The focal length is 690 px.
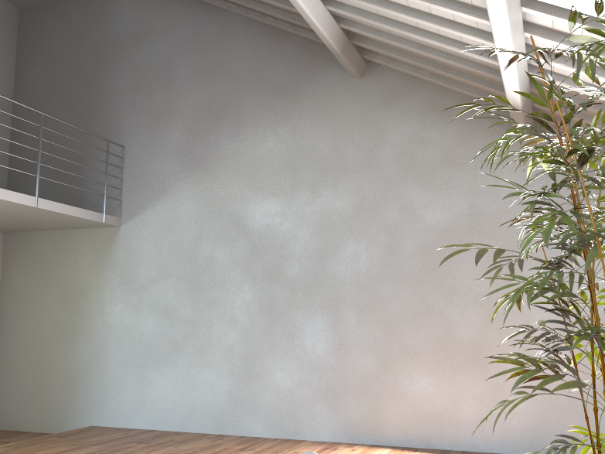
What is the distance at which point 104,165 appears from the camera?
9019 mm

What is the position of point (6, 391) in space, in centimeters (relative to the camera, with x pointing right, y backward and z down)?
(-392, -907, 218)

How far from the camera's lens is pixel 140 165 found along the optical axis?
29.0 ft

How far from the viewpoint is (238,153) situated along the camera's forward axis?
27.4 feet

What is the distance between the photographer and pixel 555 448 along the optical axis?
2.48m

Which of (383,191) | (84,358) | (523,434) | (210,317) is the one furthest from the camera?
(84,358)

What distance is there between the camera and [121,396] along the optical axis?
846 centimetres

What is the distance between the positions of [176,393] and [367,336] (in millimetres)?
2462

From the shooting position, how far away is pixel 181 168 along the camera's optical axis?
8.61 metres

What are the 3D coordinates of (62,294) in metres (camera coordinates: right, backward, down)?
(-3.15, -8.98, 0.88)

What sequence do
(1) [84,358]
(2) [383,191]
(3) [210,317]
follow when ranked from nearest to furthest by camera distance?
(2) [383,191], (3) [210,317], (1) [84,358]

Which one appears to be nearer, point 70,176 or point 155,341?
point 155,341

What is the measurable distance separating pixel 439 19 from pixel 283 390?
4.34m

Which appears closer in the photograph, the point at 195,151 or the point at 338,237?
the point at 338,237

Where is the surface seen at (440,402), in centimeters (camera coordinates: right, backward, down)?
(144, -714, 183)

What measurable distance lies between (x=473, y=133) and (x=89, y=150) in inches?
197

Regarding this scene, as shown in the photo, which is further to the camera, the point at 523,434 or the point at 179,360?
the point at 179,360

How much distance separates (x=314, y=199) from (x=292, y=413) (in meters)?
2.43

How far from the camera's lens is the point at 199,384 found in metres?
8.12

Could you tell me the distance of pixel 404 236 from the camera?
7515 millimetres

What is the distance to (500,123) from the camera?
2756mm

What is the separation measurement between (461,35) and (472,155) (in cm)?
200

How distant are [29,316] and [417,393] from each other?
5229 millimetres
